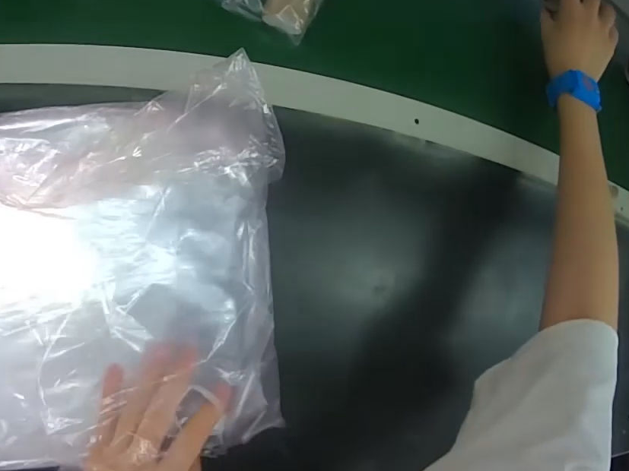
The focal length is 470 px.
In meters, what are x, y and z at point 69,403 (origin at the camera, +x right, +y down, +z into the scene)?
(-0.166, 0.116, 0.275)

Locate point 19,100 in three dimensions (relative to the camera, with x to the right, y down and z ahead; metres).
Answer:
(-0.194, -0.102, 0.268)

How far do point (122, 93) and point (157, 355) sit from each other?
18.6 centimetres

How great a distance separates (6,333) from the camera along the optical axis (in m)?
0.256

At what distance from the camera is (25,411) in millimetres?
259

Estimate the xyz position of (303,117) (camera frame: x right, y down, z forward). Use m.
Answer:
(-0.005, -0.090, 0.354)

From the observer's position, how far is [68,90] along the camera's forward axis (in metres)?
0.283

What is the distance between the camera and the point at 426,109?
0.392 meters

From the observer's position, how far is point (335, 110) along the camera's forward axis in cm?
36.0

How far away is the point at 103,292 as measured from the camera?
28.5 centimetres

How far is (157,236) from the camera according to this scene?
0.991ft

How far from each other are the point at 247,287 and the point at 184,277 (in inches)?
1.74

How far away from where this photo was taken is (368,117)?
368 millimetres

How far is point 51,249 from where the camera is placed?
27.1 centimetres
